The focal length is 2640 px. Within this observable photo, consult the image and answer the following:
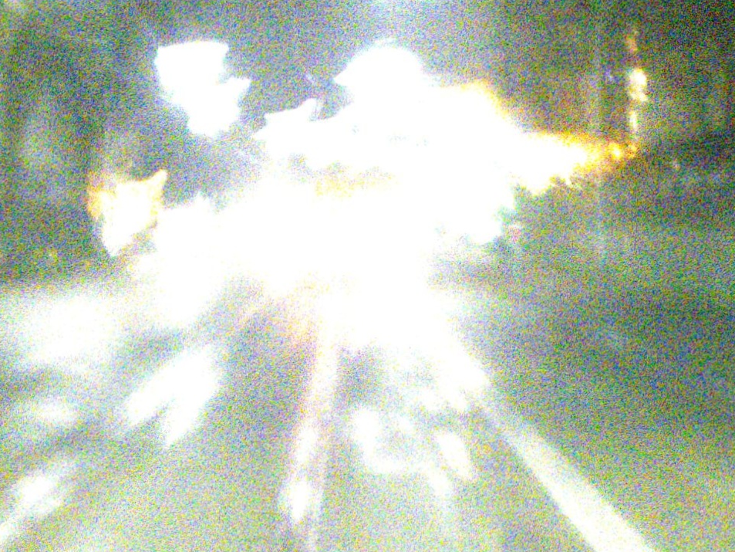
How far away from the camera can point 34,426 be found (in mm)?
19817

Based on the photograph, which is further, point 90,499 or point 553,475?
point 553,475

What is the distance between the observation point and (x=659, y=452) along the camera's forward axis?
17.8 m

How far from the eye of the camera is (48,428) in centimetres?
1940

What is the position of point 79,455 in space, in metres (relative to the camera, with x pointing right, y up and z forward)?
(-1.95, -1.20, 17.91)

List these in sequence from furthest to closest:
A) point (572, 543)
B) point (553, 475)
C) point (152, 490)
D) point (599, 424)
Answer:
point (599, 424) → point (553, 475) → point (152, 490) → point (572, 543)

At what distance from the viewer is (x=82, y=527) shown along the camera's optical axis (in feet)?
44.0

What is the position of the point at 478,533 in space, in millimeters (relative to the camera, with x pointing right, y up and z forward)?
(551, -1272, 13161)

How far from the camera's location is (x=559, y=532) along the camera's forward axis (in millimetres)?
13369

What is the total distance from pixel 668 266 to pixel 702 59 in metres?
14.3

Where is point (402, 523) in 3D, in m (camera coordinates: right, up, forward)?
(0.18, -1.27, 13.64)

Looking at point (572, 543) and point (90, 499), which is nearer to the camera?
point (572, 543)

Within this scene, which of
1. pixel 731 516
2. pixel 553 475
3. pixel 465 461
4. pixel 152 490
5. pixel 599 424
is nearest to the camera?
pixel 731 516

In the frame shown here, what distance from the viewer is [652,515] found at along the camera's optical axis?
14.1 meters

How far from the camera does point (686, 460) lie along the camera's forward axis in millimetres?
17417

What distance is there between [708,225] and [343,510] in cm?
3555

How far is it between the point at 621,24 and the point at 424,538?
44.4m

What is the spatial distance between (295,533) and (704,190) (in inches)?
1461

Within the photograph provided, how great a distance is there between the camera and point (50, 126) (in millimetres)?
76076

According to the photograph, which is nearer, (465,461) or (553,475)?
(553,475)

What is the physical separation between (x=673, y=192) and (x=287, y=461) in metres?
38.5

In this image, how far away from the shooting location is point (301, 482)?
52.1 feet

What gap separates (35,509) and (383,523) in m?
2.02
